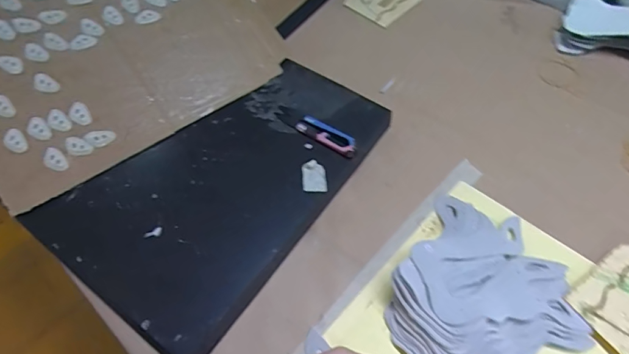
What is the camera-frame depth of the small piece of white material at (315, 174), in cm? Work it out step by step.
Opposite edges: (313, 159), (313, 192)
True size parallel to the image plane ≈ 3.1 cm
Size in pixels = 192 - 159 = 33 px
Focal length ≈ 430 px
Depth = focal length * true size / size in pixels = 430 * 3.1 / 33 = 40.4 cm
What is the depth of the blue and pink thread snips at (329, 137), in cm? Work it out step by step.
Opposite edges: (299, 120), (355, 150)
True size parallel to the image plane ≈ 6.3 cm
Size in pixels = sqrt((355 - 299)^2 + (150 - 120)^2) = 64 px
Depth = focal length * true size / size in pixels = 430 * 6.3 / 64 = 42.3 cm
